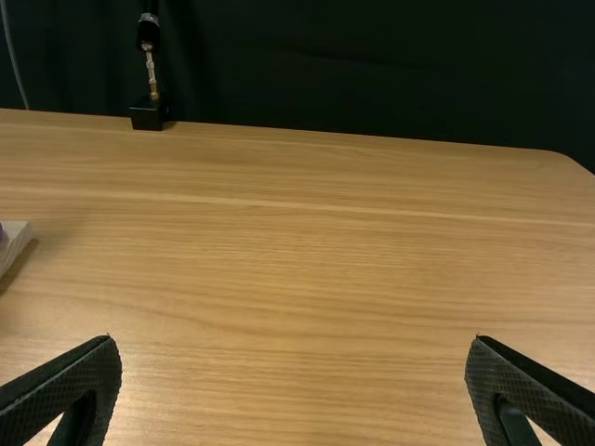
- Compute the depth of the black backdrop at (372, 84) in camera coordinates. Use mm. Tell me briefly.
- From where the picture was taken, the black backdrop at (372, 84) is about 664 millimetres away.
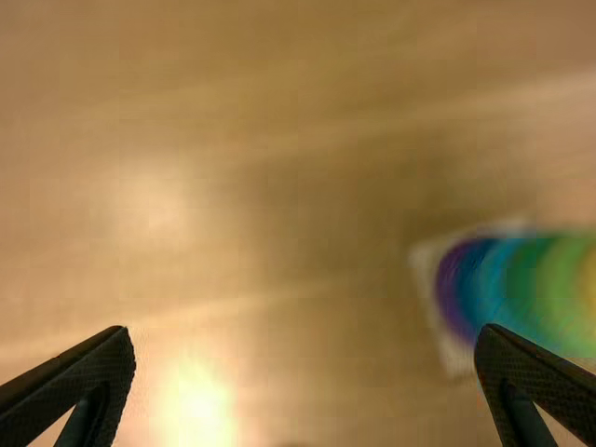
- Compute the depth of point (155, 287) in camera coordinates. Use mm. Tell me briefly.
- From where the picture was taken, point (155, 287) is about 246 millimetres away.
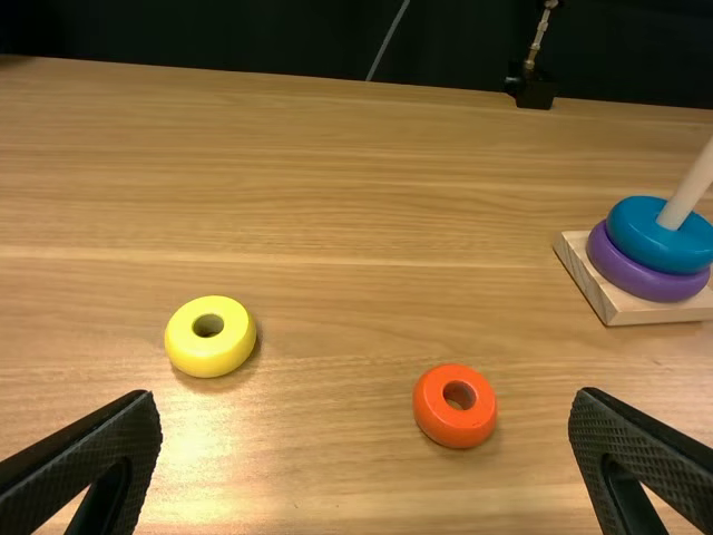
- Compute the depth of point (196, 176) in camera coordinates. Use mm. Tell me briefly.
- From where the picture was taken, point (196, 176) is about 373 millimetres away.
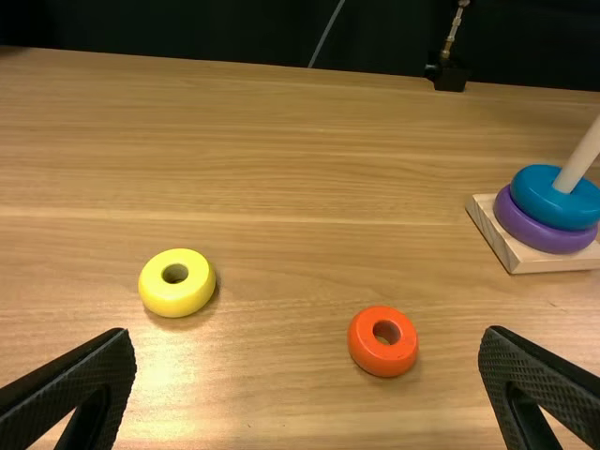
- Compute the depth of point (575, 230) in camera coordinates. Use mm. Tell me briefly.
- From where the picture was taken, point (575, 230) is about 270 millimetres away.
